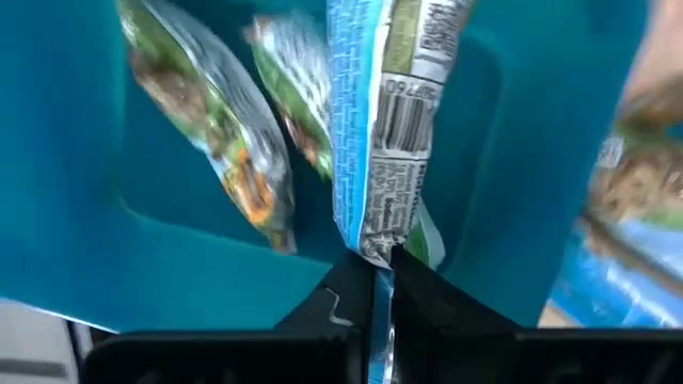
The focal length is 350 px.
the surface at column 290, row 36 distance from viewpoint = 5 inches
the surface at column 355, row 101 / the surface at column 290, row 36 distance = 2 inches
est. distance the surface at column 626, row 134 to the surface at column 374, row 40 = 4 inches
